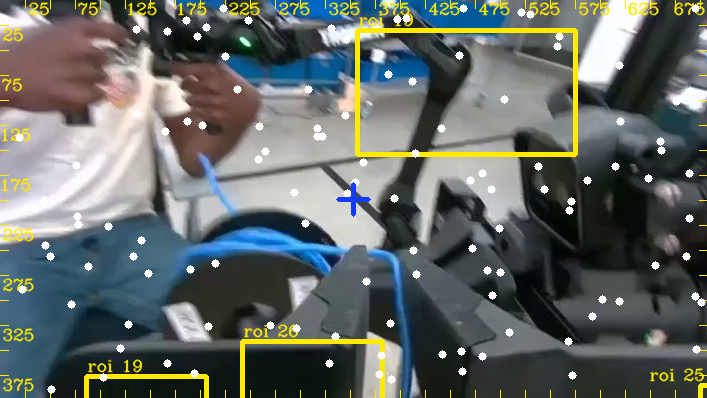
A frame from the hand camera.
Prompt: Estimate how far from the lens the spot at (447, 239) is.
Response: Around 0.17 m

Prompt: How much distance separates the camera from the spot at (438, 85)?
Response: Around 0.51 m

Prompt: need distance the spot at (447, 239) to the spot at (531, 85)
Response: Around 5.79 m

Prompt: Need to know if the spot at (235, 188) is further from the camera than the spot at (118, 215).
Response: Yes

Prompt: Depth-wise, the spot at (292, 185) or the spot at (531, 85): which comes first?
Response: The spot at (292, 185)

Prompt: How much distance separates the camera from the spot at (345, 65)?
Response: Around 3.61 m

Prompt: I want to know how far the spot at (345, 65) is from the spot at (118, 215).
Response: Around 3.21 m

